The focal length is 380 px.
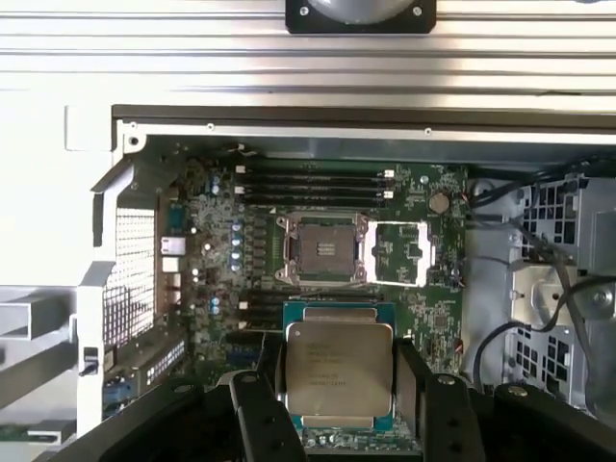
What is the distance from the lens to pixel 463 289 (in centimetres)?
40.7

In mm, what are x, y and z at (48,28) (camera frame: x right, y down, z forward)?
(-286, -228, 414)

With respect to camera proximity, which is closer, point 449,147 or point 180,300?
point 449,147

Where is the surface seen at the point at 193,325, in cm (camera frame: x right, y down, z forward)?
(-12.1, 9.5, 39.9)

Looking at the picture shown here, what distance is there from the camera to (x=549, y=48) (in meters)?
0.399

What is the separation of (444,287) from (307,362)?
0.280 meters

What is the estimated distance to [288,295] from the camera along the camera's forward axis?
394 millimetres

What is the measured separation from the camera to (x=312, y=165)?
0.392 m

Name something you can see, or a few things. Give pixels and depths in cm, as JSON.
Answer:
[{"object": "motherboard", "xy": [231, 250], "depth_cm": 39.4}, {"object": "cpu", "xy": [339, 371], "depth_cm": 15.4}]

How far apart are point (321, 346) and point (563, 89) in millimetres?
413

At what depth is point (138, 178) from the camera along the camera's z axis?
27.4 centimetres

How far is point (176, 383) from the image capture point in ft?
0.351

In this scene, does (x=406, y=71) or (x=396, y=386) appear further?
(x=406, y=71)

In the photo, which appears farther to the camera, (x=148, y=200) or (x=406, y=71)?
(x=406, y=71)

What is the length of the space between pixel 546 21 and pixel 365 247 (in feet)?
1.012

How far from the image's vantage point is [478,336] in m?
0.410

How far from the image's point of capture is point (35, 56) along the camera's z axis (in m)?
0.415

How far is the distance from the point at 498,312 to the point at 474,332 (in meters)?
0.033
